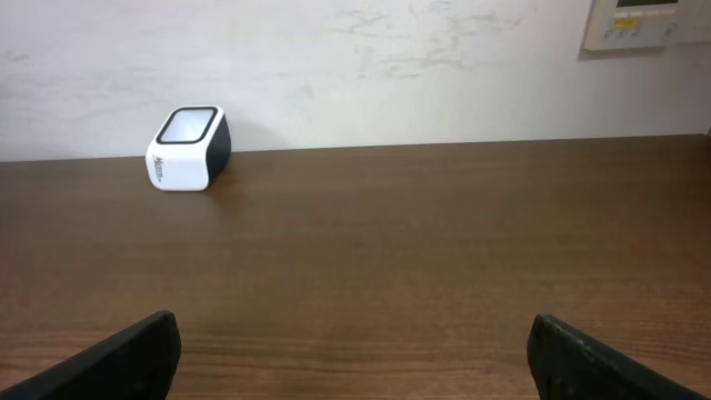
Point 58,241 to point 48,138, how far, in cm? Format: JSON
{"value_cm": 32.0}
For this image, determine the depth of point 548,350. Use cm. Format: JSON
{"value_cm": 8.5}
Let me know the depth of point 259,93. Use cm. Format: JSON
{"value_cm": 58.0}
What's the depth to point 70,188, in cm? Format: JSON
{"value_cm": 54.9}
Which is the more distant of point 58,241 and point 48,138? Format: JSON
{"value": "point 48,138"}
So how far is point 70,188 from point 41,342, in cm? Format: JSON
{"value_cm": 33.3}
What's the distance from my viewpoint to point 41,342, in cm? Format: JSON
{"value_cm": 29.9}
At what distance from the camera does point 194,306 appear, in cm? Format: JSON
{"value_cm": 32.6}
